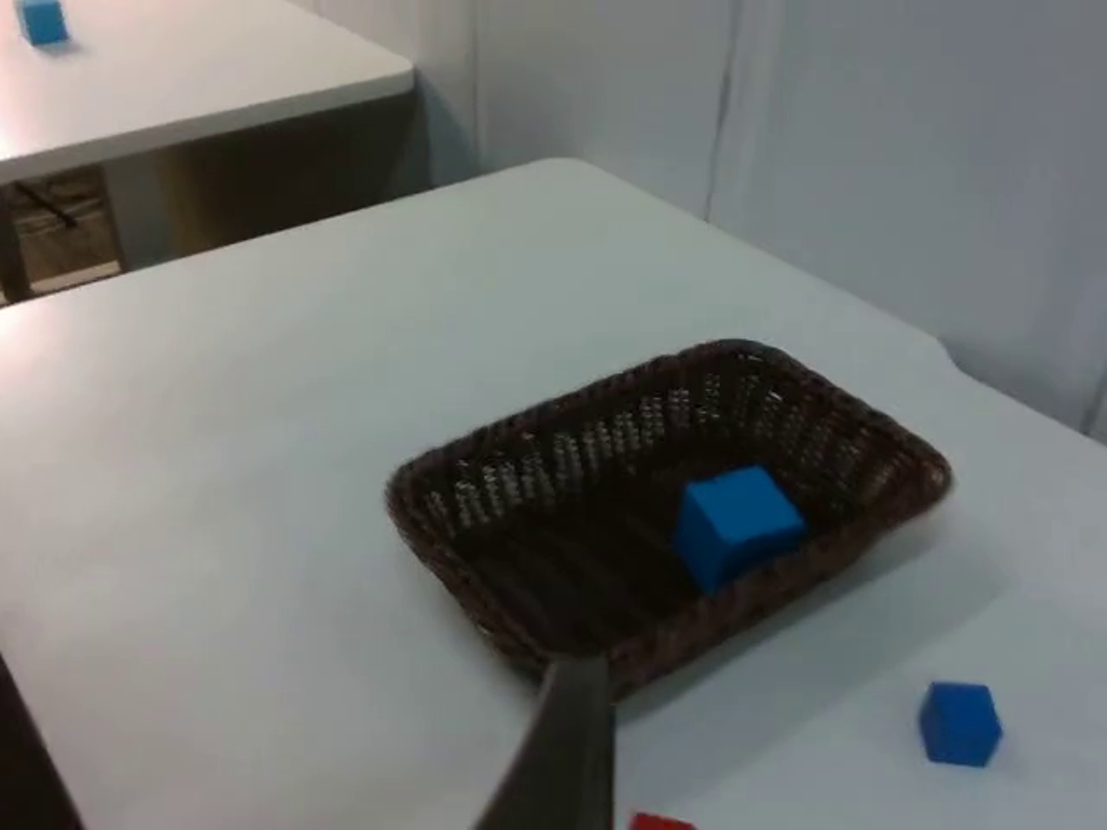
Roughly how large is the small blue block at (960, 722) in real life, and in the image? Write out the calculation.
True span: about 3.9 cm
Endpoints: (956, 763), (965, 684)
Apparent span = sqrt((965 - 956)^2 + (763 - 684)^2) = 80 px
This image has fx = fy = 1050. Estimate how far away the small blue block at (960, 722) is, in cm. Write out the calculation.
Distance = focal length * true span / apparent span = 1050 * 3.9 / 80 = 51.2 cm
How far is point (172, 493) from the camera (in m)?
0.678
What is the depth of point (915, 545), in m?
0.660
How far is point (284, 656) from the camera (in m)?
0.573
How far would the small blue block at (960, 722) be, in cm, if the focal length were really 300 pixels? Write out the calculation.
Distance = focal length * true span / apparent span = 300 * 3.9 / 80 = 14.6 cm
